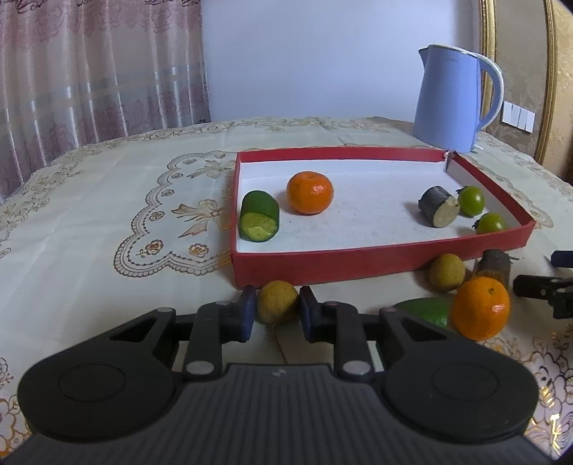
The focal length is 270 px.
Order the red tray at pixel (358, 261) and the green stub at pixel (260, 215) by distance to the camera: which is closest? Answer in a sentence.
Between the red tray at pixel (358, 261) and the green stub at pixel (260, 215), the one closer to the camera is the red tray.

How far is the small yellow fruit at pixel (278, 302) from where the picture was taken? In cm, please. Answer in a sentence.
Seen from the camera, the small yellow fruit at pixel (278, 302) lies at a depth of 13.7 cm.

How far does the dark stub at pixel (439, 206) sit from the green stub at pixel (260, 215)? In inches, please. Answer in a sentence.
The real-world distance between the green stub at pixel (260, 215) and the dark stub at pixel (439, 206) is approximately 6.5 in.

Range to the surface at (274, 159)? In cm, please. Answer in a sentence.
In this image, the depth of the surface at (274, 159) is roughly 31.3 cm.

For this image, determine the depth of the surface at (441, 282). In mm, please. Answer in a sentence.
The camera is separated from the surface at (441, 282) by 163 mm.

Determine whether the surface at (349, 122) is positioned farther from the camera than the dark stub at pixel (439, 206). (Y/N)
Y

